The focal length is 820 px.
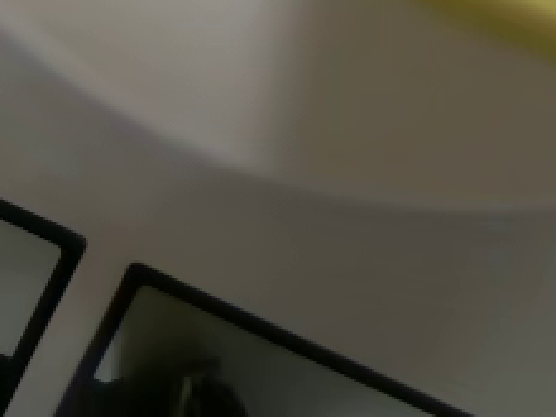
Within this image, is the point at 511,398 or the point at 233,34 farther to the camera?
the point at 511,398

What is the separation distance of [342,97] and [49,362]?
0.145 ft

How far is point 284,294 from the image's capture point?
94 mm

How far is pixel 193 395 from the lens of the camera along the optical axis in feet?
0.300

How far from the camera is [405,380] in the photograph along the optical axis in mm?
99

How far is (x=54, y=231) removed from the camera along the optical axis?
8.8 cm

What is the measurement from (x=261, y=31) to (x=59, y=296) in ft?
0.121

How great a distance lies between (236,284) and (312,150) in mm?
19

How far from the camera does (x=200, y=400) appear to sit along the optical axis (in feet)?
0.291

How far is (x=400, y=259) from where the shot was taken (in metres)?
0.095

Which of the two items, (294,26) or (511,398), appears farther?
(511,398)

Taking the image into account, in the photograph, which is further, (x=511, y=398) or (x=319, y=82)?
(x=511, y=398)

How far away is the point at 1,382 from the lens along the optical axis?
92 millimetres

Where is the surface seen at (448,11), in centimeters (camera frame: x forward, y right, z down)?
(8.3, 1.7, -2.0)

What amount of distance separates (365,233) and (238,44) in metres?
0.027

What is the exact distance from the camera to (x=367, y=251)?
3.72 inches

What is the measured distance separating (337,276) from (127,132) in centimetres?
2.9

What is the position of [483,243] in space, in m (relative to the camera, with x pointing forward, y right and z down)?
(0.097, 0.023, 0.004)

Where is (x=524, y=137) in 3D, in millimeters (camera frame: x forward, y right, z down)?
(87, 25, -7)

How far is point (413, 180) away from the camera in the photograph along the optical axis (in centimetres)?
8.7

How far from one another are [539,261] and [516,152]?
0.017 meters
